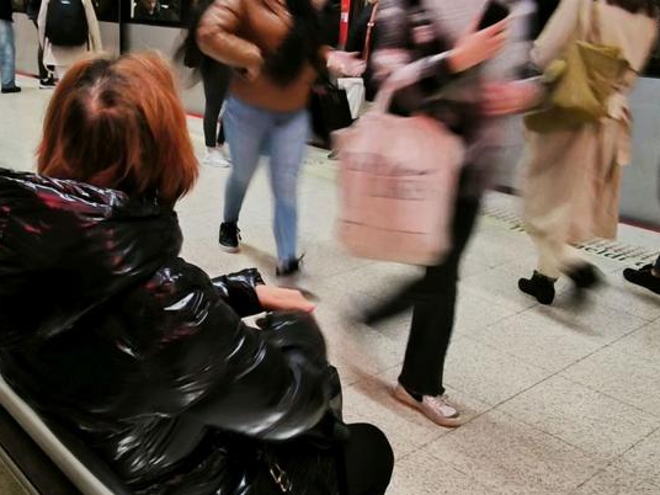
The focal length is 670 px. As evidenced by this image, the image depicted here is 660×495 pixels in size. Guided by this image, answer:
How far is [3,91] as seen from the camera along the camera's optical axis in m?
7.69

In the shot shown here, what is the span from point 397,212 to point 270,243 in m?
1.91

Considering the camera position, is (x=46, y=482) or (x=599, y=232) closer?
(x=46, y=482)

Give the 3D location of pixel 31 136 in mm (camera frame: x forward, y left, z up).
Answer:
(5761, 2708, 1012)

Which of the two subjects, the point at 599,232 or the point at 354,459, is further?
the point at 599,232

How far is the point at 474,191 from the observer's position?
2169 mm

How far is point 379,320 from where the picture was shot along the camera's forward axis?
2585 mm

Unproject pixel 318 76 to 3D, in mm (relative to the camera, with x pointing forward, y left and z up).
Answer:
(2967, 61, 772)

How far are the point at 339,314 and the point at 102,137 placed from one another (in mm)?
2176

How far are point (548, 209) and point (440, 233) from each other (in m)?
1.11

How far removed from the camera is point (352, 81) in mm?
4943

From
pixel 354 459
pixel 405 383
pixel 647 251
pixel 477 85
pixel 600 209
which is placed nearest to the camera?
pixel 354 459

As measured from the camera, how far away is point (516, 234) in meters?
4.29

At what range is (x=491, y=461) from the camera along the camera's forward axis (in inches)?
89.4

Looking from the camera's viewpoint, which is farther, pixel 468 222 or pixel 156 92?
pixel 468 222

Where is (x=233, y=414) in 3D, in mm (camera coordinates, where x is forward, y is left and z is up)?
(1064, 155, -254)

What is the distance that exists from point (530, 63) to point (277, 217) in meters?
1.30

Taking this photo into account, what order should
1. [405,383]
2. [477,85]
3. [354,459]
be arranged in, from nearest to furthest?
[354,459] < [477,85] < [405,383]

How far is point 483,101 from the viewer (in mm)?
2035

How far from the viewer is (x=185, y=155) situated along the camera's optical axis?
3.63 ft

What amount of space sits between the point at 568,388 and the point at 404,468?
2.86 ft

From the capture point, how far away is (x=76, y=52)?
19.6 feet

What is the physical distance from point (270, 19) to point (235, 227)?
4.24 feet
